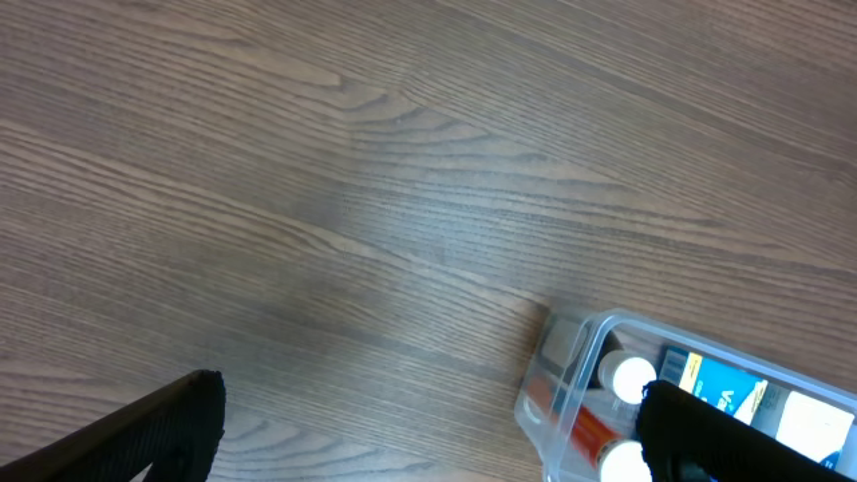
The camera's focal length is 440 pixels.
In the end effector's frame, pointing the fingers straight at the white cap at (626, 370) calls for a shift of 4.8 in to the right and 4.7 in down.
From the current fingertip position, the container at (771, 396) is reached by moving 11.7 in to the right, 8.4 in down and 8.2 in forward.
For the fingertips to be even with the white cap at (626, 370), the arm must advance 5.4 in.
